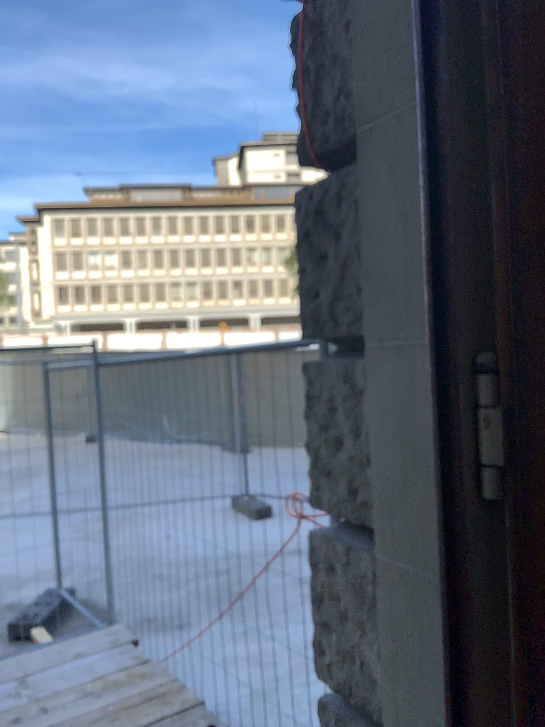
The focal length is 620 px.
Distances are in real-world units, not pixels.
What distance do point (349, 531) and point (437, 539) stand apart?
69 cm

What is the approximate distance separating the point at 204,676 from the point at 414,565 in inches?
109

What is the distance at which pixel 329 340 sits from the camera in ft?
5.65

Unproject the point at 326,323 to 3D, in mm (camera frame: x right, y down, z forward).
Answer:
(155, -89, 1727)

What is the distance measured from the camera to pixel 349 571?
1666 millimetres

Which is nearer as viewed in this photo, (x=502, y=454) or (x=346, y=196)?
(x=502, y=454)

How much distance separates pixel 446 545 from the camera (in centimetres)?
101

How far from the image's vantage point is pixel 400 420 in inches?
55.1

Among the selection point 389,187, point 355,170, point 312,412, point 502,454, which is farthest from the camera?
point 312,412

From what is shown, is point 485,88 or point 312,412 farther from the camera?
point 312,412

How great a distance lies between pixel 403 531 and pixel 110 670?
8.33 ft

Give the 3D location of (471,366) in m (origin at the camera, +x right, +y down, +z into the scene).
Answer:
(0.33, 0.02, 1.01)

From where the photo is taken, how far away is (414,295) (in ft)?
4.36

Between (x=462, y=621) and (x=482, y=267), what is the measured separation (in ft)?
1.91

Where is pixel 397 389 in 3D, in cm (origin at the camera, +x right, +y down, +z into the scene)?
(29, 8, 141)

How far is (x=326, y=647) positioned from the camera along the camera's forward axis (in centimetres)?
178

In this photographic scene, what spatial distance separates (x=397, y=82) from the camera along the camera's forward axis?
1.35 m

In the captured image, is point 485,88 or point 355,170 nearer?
point 485,88

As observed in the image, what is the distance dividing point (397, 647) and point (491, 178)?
109 centimetres

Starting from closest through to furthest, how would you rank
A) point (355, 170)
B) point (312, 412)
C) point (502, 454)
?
point (502, 454) < point (355, 170) < point (312, 412)

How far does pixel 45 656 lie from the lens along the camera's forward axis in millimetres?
3451

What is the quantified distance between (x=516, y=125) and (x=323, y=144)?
857 millimetres

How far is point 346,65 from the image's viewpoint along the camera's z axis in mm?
1529
